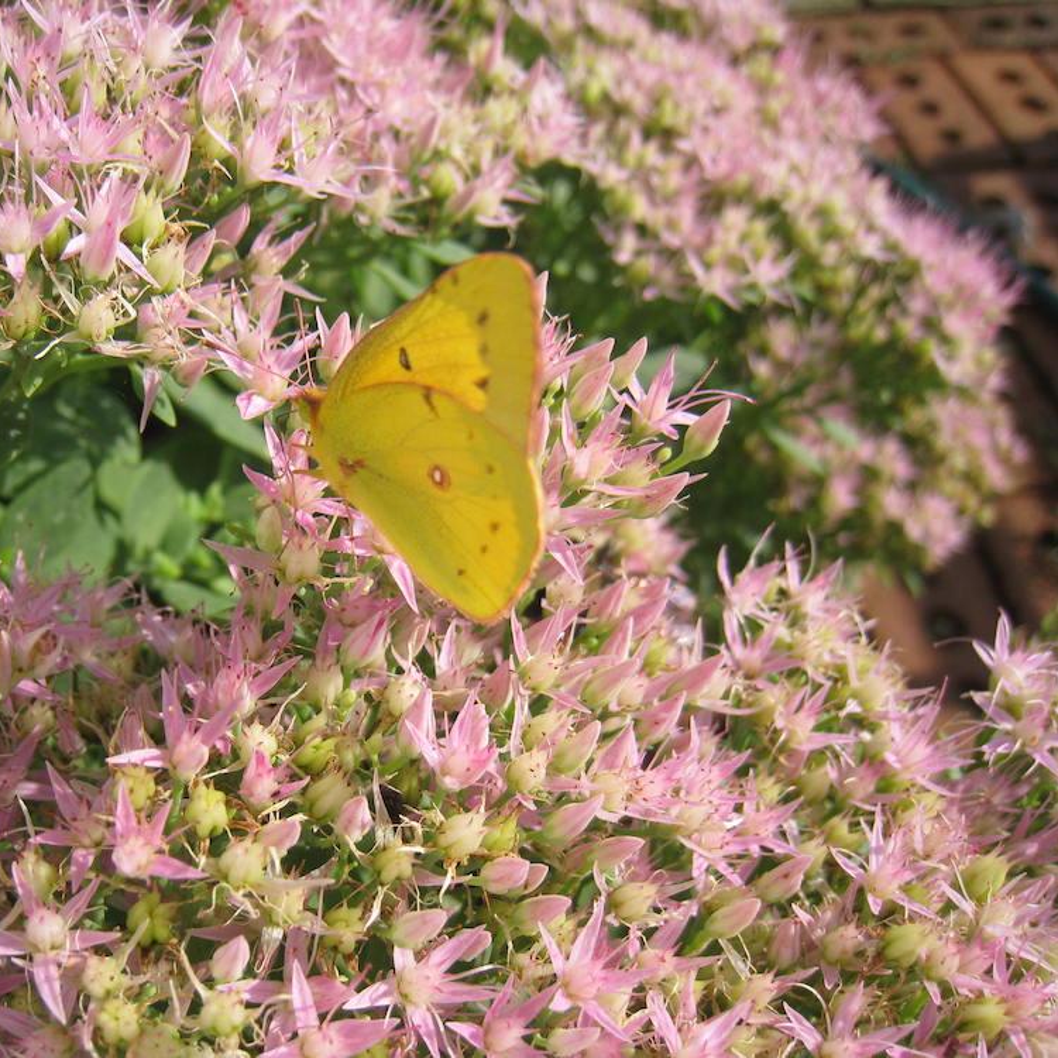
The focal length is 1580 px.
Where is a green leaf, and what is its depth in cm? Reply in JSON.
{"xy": [61, 521], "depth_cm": 17.7}
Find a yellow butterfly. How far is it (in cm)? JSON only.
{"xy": [445, 432], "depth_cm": 13.8}
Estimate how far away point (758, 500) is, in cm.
25.5
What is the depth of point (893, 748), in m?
0.159
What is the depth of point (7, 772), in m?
0.141
